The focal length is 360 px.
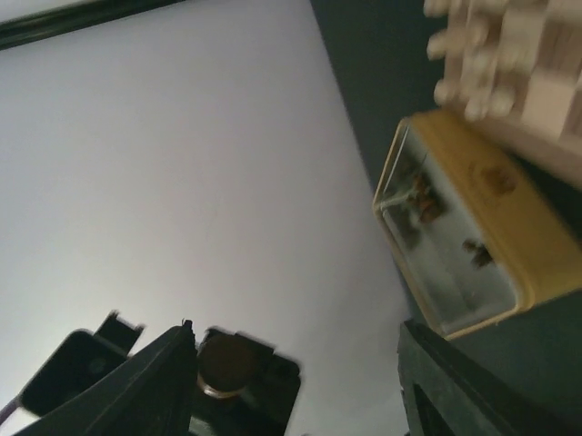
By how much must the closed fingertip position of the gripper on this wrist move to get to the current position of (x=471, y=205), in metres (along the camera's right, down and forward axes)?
(0.135, -0.043, 0.169)

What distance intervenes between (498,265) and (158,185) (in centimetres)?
56.8

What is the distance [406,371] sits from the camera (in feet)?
0.290

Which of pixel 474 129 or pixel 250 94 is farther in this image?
pixel 250 94

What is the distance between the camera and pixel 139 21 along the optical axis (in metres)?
0.649

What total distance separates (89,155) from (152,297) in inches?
11.14

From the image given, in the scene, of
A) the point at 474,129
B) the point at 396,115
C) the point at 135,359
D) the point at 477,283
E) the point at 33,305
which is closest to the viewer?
the point at 135,359

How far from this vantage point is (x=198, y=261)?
2.174 ft

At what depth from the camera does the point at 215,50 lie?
0.663 metres

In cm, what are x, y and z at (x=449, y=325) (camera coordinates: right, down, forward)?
(18.2, 12.0, 39.7)

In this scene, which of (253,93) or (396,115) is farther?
(253,93)

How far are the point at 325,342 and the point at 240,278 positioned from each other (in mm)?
207

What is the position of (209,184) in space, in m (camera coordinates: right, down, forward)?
(-0.145, -0.064, 0.664)

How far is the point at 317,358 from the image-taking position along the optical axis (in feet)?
2.256

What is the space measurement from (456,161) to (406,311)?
49.0 cm

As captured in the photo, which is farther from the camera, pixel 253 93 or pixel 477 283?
pixel 253 93

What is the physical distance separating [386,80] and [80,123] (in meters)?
0.539

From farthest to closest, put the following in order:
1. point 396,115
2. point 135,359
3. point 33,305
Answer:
1. point 33,305
2. point 396,115
3. point 135,359

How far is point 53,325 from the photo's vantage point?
635 millimetres

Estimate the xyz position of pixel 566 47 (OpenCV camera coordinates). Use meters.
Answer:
(0.147, -0.091, 0.186)

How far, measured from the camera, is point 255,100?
2.204 feet

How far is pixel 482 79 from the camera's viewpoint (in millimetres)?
247

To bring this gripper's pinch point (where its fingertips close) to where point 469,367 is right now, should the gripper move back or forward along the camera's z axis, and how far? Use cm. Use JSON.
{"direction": "back", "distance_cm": 3.0}

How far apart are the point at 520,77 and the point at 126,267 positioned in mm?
640

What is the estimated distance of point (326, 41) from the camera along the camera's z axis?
59.4cm

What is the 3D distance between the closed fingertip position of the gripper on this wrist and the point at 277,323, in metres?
0.608

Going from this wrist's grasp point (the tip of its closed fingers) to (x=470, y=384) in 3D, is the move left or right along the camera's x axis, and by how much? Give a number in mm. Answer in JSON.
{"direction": "right", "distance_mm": 28}
